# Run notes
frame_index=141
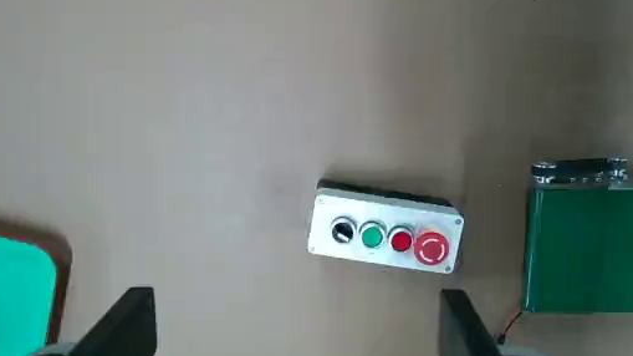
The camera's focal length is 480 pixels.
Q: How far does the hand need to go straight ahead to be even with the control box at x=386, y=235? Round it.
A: 38 centimetres.
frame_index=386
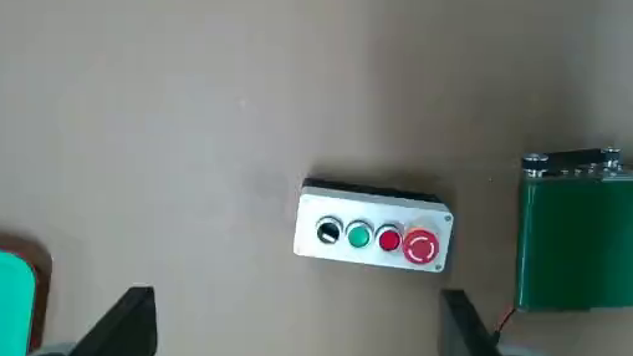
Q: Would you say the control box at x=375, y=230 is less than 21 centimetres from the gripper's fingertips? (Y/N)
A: N.
